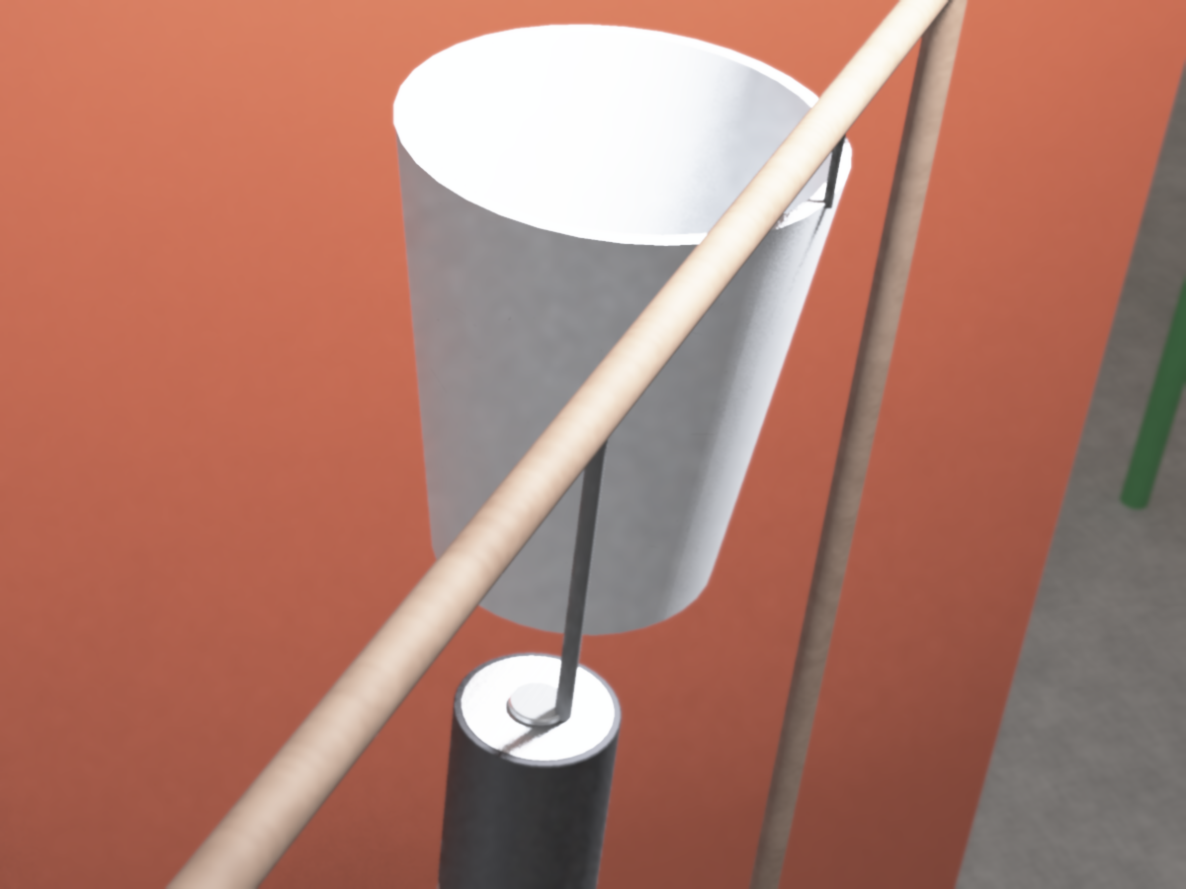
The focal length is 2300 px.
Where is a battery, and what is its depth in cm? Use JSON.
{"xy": [527, 778], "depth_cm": 34.4}
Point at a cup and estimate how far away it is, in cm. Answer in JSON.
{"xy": [579, 290], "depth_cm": 40.4}
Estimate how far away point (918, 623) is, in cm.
89.9
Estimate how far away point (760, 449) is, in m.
0.81
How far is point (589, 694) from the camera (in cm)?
35.7
